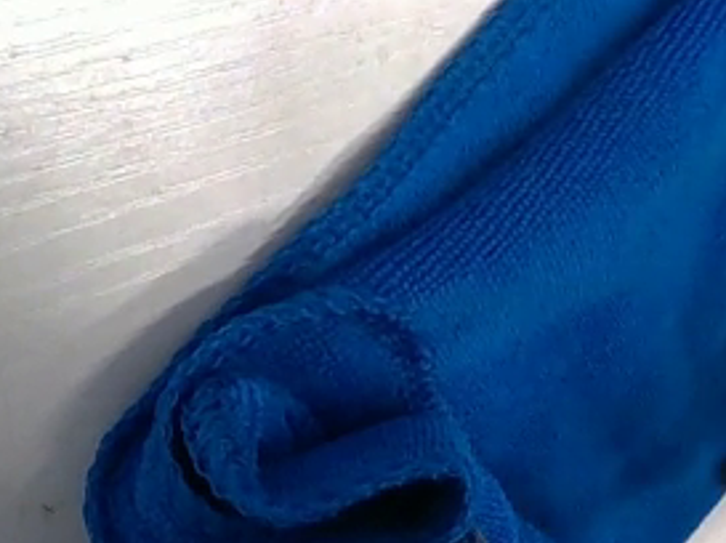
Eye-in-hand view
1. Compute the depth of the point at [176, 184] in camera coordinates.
About 0.120 m
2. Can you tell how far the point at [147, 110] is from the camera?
About 0.114 m
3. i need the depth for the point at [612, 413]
About 0.187 m
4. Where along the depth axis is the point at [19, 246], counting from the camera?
About 0.113 m
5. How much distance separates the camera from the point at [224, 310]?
About 0.132 m
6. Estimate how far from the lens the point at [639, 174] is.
About 0.155 m
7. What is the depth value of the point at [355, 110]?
About 0.130 m
